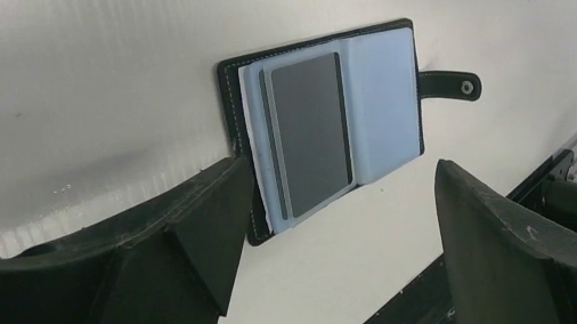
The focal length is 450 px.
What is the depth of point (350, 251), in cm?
31.1
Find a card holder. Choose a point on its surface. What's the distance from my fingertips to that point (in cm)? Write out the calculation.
Where the fingertips would meet: pixel (341, 164), depth ≈ 15.0 cm
Card holder: pixel (323, 111), depth ≈ 26.6 cm
Ahead = object depth - fingertip depth = 26.6 - 15.0 = 11.6 cm
Right of the fingertips ≈ -1.4 cm
Down from the fingertips ≈ -1.9 cm
Distance = √(ahead² + right² + down²) = √(11.6² + (-1.4)² + (-1.9)²) = 11.8 cm
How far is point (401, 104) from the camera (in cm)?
31.9
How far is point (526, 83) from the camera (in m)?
0.48
